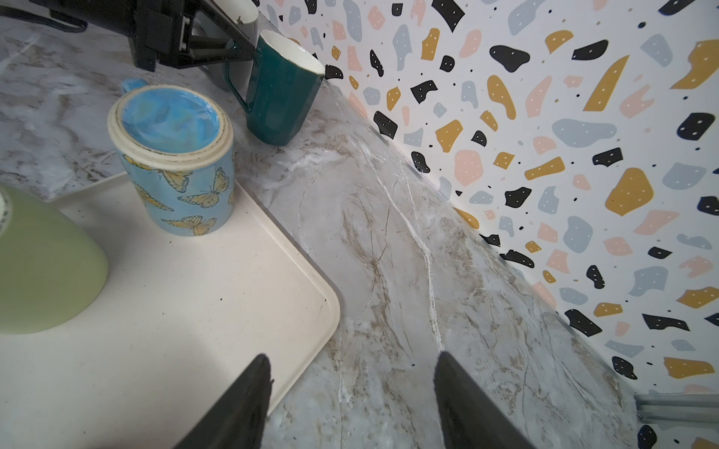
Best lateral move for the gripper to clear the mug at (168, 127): right.
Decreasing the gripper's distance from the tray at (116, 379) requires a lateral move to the left.
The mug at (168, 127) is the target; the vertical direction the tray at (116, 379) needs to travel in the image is up.
